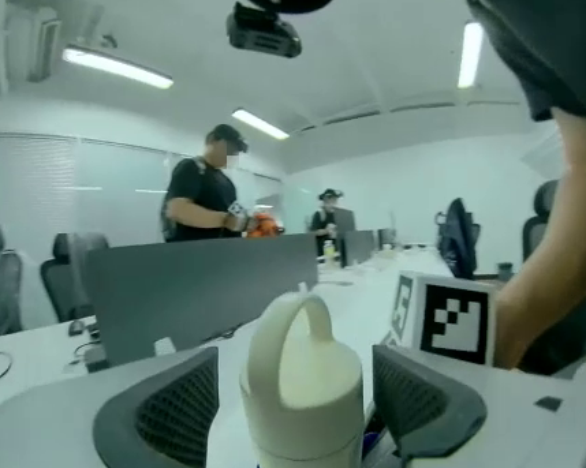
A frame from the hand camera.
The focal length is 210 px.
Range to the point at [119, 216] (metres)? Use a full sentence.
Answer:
Relative to the camera, the point at [119, 216] sits at a depth of 1.91 m.
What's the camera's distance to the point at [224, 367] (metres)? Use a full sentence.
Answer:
The image puts the point at [224, 367] at a depth of 0.34 m.
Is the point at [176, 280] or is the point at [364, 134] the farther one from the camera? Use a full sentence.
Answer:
Looking at the point at [176, 280] and the point at [364, 134], the one further back is the point at [364, 134].
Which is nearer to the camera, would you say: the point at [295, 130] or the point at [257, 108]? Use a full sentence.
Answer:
Of the point at [295, 130] and the point at [257, 108], the lower depth value goes to the point at [257, 108].
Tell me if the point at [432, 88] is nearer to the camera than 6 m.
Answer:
Yes.
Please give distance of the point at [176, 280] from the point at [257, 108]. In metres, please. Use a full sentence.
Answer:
The straight-line distance between the point at [176, 280] and the point at [257, 108] is 3.93 m.
